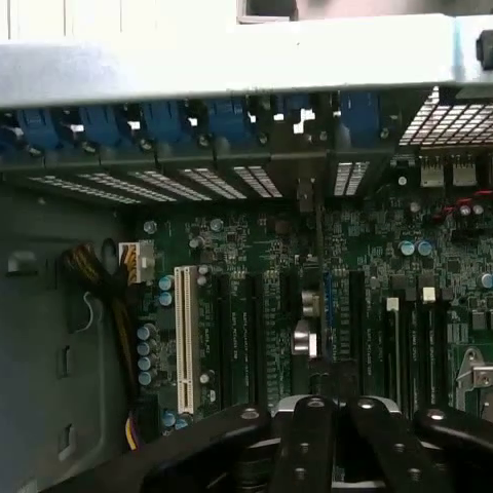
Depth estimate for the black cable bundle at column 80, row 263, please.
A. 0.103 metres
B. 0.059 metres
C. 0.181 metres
C.
